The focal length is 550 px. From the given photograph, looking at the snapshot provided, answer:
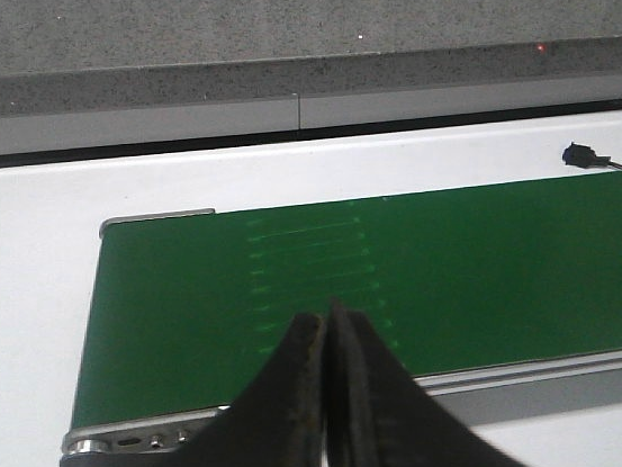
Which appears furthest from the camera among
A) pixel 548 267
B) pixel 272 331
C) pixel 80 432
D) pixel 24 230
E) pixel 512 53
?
pixel 512 53

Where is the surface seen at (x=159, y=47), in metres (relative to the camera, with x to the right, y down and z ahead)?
(-0.140, -0.172, 0.513)

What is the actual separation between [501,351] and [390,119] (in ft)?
1.064

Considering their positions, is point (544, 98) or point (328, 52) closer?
point (328, 52)

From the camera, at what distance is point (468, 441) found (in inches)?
2.77

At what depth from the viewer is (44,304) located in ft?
1.409

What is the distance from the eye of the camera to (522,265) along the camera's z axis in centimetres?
36.3

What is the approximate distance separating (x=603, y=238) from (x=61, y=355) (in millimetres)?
387

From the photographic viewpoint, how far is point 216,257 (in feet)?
1.219

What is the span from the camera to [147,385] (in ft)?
1.005

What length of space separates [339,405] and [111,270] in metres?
0.295

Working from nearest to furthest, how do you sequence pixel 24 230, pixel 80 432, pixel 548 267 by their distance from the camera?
pixel 80 432 < pixel 548 267 < pixel 24 230

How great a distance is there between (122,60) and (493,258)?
1.185 ft

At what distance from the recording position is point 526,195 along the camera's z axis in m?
0.409

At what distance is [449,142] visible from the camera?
567 millimetres

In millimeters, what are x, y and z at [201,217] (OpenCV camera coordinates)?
(-78, -11, 396)

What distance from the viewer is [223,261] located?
0.369 meters

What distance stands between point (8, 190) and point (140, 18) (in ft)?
0.684

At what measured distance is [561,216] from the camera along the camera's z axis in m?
0.392

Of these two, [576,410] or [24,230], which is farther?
[24,230]

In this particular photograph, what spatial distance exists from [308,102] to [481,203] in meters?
0.221

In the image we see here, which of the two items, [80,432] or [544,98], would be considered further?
[544,98]

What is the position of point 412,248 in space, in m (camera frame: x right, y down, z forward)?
(0.069, 0.010, 0.375)
